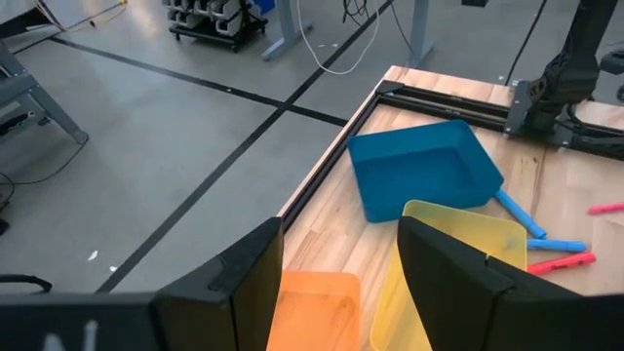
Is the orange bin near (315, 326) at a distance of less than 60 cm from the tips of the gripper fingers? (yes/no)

Yes

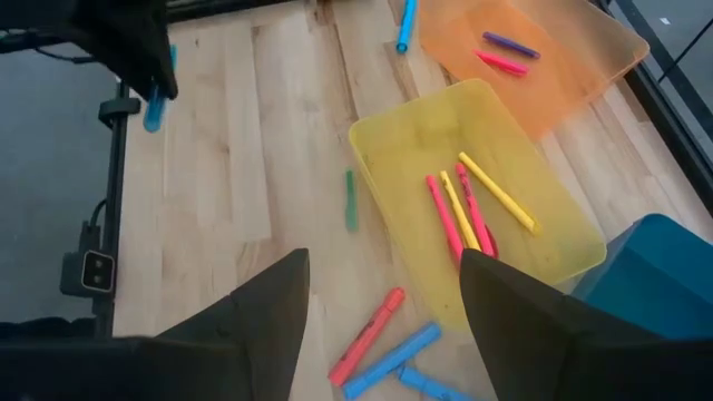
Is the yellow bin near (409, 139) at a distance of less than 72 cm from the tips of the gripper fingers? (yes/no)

Yes

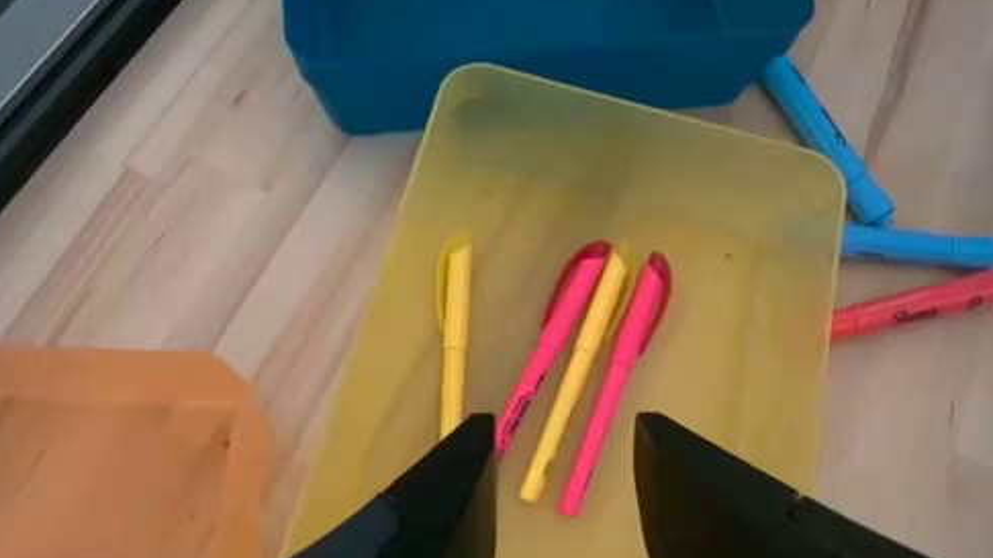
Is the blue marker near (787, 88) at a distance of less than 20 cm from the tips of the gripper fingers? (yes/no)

No

